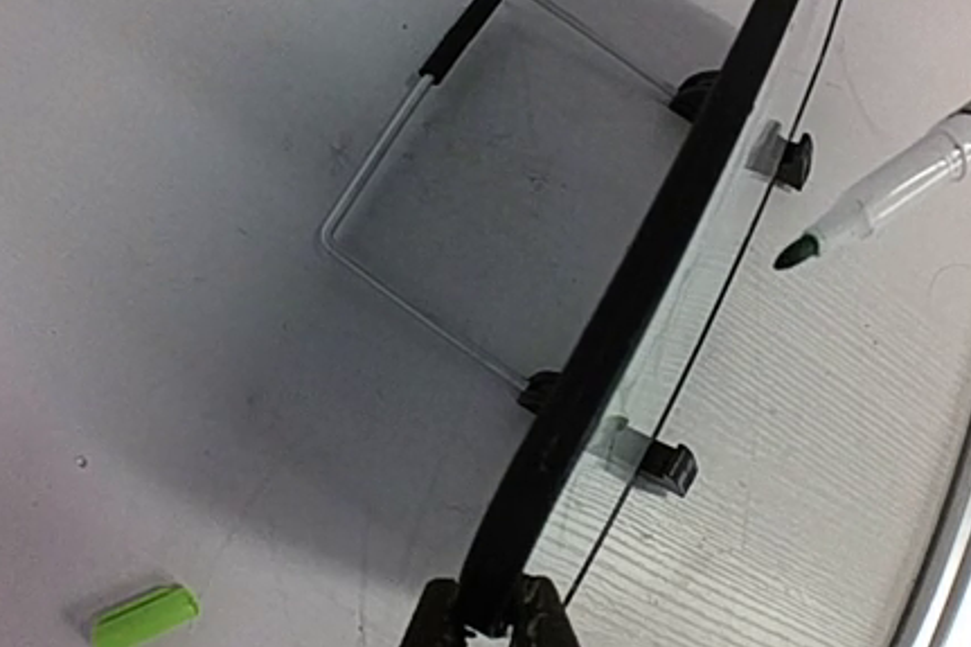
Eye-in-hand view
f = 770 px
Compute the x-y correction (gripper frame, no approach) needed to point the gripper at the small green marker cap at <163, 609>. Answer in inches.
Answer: 4.7 in left, then 5.5 in down
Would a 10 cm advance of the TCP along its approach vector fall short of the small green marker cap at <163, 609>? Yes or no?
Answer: no
